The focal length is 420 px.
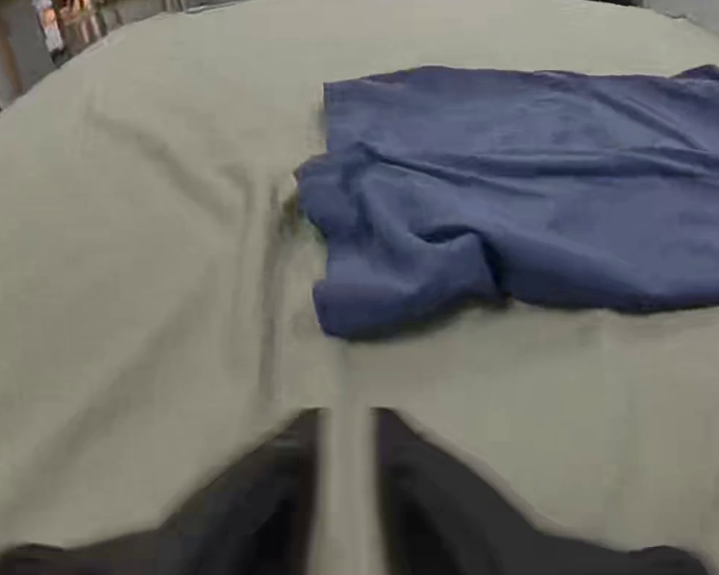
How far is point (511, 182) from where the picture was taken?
0.26 meters

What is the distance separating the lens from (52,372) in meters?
0.19

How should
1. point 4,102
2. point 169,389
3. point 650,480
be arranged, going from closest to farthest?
1. point 650,480
2. point 169,389
3. point 4,102

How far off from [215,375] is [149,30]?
0.95m

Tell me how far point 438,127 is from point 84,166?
13.24 inches

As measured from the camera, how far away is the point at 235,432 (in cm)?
17.3

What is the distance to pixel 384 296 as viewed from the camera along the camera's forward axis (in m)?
0.20

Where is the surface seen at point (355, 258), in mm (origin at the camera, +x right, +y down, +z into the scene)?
(-2, -16, 230)

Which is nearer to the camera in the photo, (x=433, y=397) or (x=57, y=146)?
(x=433, y=397)

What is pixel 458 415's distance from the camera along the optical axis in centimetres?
17.3

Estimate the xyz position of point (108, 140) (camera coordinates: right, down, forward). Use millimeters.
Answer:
(-268, -149, 373)

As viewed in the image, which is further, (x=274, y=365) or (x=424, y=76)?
(x=424, y=76)

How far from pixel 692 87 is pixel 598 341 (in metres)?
0.38

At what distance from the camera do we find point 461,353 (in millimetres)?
193

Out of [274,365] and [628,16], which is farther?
[628,16]

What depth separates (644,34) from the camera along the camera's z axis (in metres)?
0.58

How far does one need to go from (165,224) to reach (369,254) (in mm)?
147

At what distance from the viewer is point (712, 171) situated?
25.6cm

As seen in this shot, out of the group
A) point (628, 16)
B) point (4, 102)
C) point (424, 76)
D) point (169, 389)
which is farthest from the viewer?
point (4, 102)

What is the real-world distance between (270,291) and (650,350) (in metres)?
0.20

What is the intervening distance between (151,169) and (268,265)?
0.17m

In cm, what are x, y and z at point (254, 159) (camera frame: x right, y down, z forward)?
(-8.4, -10.1, 31.5)

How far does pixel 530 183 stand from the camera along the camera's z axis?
0.853ft
